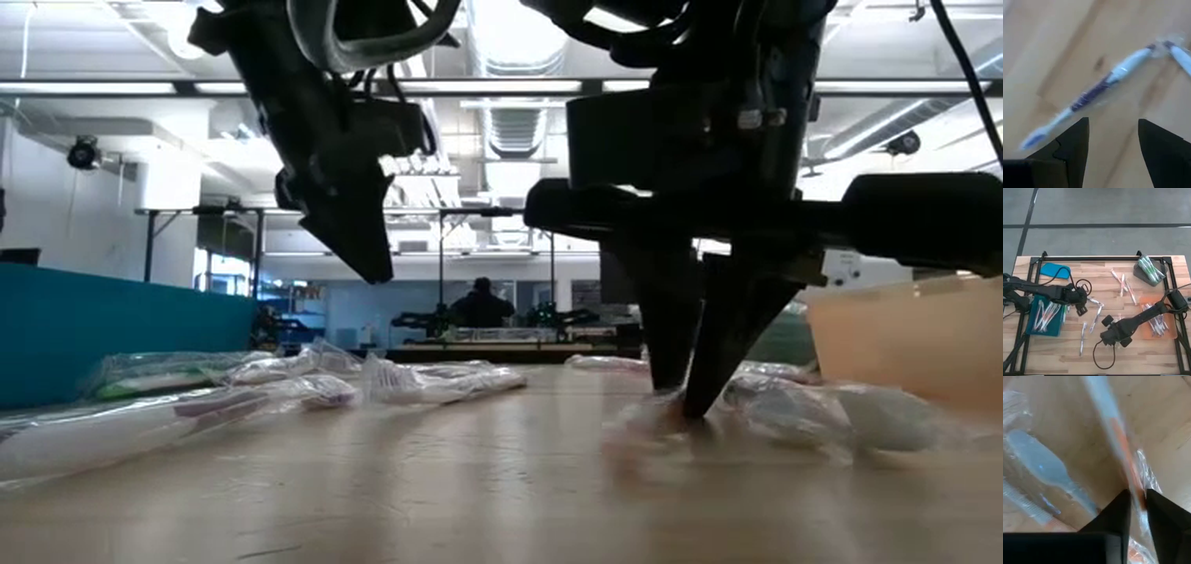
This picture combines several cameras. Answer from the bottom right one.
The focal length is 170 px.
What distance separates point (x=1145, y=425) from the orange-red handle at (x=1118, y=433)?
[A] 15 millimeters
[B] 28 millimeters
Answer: [A] 15 millimeters
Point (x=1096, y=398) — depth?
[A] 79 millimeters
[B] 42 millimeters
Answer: [A] 79 millimeters
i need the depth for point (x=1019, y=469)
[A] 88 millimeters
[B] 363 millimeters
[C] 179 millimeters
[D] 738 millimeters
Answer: [A] 88 millimeters
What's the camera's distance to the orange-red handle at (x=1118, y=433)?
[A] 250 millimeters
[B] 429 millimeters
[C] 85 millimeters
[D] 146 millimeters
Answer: [C] 85 millimeters
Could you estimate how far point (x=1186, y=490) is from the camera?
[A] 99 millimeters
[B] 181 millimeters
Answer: [A] 99 millimeters
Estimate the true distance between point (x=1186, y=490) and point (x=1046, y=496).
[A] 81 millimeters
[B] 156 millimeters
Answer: [A] 81 millimeters
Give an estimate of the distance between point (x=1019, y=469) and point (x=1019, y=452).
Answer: 8 millimeters
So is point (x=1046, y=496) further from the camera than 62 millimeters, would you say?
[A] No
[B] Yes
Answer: [B] Yes
